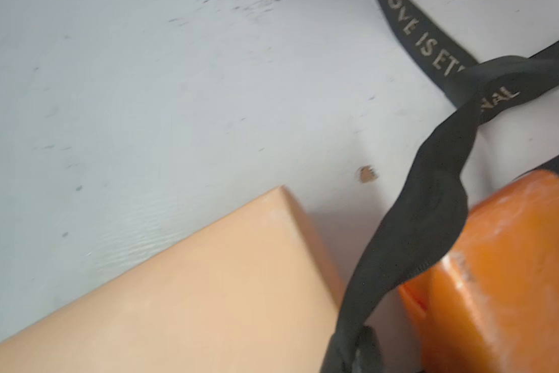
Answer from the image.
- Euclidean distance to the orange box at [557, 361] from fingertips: 6.3cm
